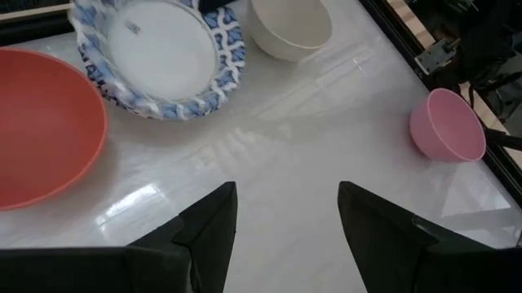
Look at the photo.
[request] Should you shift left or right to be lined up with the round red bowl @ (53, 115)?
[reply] Left.
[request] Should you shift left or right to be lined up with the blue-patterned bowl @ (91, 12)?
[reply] Left.
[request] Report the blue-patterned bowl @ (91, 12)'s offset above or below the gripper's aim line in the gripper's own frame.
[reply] Up by 9.9cm.
